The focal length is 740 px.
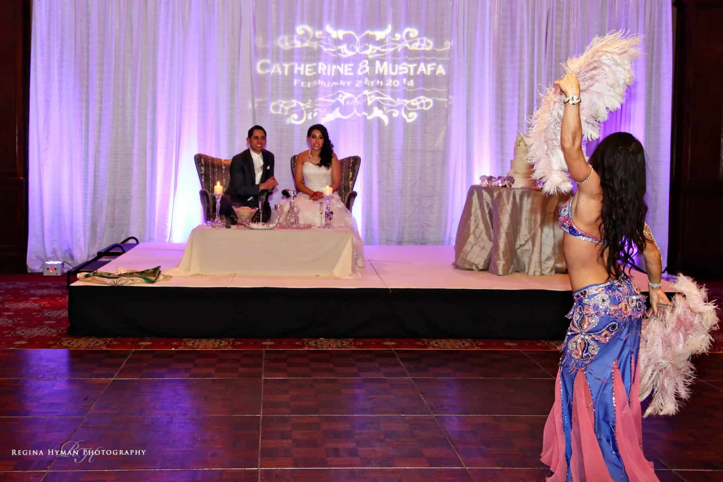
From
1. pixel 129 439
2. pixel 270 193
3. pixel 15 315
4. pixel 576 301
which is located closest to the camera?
pixel 576 301

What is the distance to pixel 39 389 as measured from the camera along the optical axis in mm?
3678

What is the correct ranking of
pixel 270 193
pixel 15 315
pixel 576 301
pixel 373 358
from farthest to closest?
pixel 270 193 > pixel 15 315 > pixel 373 358 > pixel 576 301

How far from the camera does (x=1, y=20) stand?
24.1 feet

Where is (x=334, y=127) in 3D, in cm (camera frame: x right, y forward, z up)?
(-29, 804, 124)

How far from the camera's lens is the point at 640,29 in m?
8.12

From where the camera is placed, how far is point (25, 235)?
25.1 ft

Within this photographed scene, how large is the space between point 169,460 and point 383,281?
102 inches

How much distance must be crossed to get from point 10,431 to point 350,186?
4703 millimetres

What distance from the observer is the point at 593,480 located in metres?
2.44

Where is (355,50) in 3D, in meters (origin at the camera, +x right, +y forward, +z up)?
(-0.07, 7.96, 2.05)

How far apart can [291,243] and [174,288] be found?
912 millimetres

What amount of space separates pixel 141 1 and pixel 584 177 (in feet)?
21.5

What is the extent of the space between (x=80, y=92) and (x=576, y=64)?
6326 millimetres

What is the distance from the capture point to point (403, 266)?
20.0ft

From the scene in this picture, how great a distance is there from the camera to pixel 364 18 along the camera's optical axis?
314 inches

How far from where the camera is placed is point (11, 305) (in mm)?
5801

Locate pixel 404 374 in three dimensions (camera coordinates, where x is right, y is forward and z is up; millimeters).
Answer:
(241, 4125, -744)

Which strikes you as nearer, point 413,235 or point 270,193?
point 270,193

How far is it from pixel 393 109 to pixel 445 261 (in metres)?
2.33

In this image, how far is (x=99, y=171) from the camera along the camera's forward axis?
781cm

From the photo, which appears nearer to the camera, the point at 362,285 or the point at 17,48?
the point at 362,285
